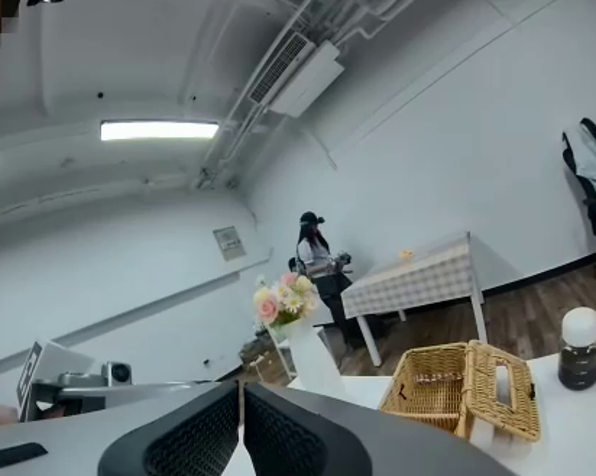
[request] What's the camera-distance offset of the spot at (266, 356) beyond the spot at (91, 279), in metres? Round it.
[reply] 0.9 meters.
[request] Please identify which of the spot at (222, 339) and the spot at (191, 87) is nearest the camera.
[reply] The spot at (191, 87) is nearer.
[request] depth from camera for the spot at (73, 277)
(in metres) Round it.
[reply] 1.6 meters from the camera.
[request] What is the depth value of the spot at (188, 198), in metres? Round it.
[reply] That's 3.1 meters.
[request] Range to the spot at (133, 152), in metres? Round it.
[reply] Maybe 2.2 meters.
